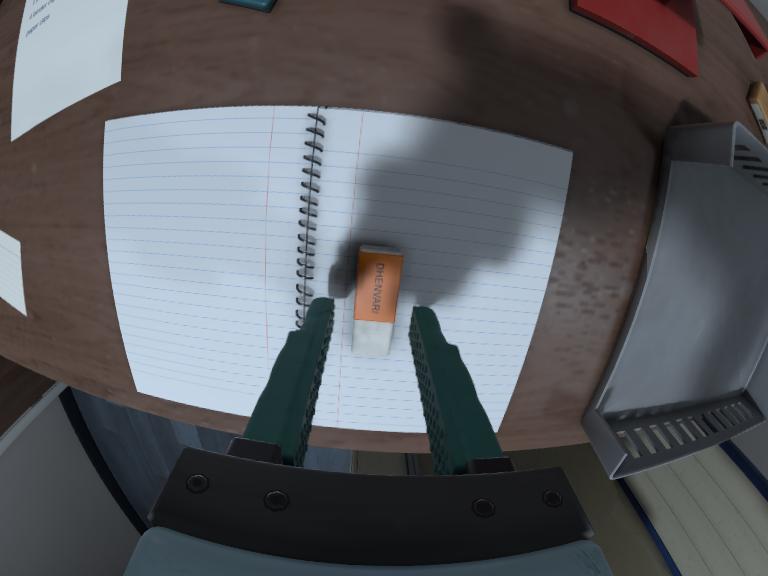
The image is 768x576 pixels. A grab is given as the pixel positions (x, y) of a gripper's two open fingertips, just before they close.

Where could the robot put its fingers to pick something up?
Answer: [[334, 296], [415, 303]]

